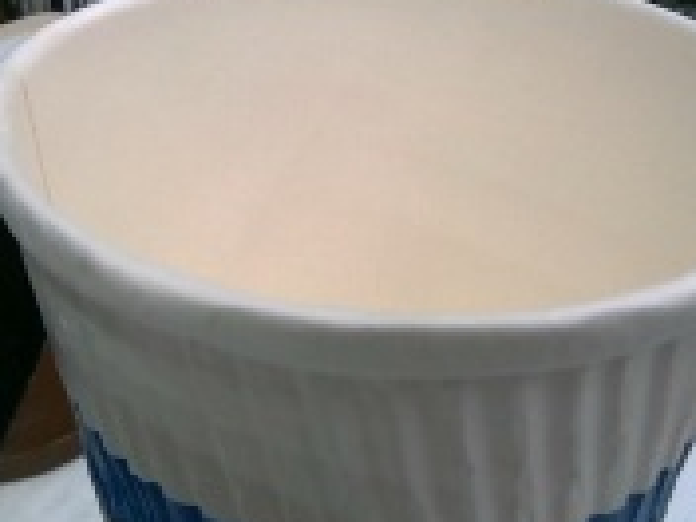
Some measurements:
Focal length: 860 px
Find the depth of point (385, 9). Answer in centimetres. Tell me briefly. Answer: The distance from the camera to point (385, 9) is 10.6 cm.
I want to know how far point (61, 401) is from the camera. Answer in centimetres. Tell me briefly. Answer: Point (61, 401) is at a depth of 30.5 cm.
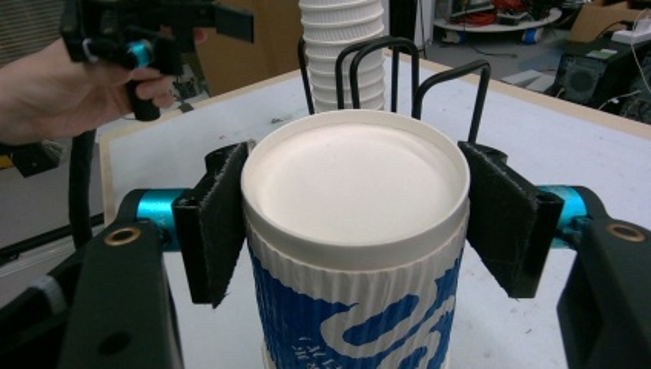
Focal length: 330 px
Find the depth of point (380, 339). Answer in centimetres. Tell me briefly. Answer: The distance from the camera to point (380, 339) is 8.0 cm.
I want to know how far point (191, 323) is from the camera. Answer in centimetres. Tell me briefly. Answer: Point (191, 323) is at a depth of 23.9 cm.
